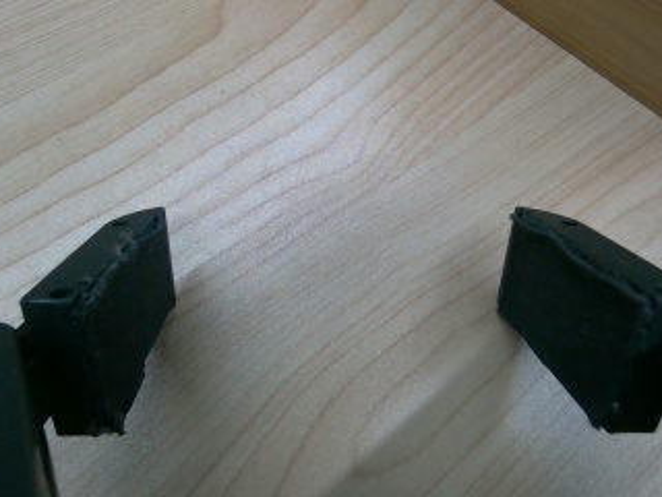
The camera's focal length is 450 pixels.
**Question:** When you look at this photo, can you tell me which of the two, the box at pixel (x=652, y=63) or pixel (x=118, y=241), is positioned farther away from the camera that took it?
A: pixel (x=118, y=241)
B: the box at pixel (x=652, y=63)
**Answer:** B: the box at pixel (x=652, y=63)

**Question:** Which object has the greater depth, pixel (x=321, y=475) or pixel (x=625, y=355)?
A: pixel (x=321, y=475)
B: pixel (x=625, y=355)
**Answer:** A: pixel (x=321, y=475)

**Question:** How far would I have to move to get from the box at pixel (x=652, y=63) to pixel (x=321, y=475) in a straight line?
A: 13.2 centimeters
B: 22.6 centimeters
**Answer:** A: 13.2 centimeters

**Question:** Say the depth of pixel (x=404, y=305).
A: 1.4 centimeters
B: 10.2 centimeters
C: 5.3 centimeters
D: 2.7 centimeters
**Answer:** B: 10.2 centimeters

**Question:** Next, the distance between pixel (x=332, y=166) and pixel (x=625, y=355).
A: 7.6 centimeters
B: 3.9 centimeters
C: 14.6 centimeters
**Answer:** A: 7.6 centimeters

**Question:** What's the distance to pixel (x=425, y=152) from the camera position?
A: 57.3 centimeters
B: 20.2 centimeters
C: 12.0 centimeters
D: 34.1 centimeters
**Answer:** C: 12.0 centimeters

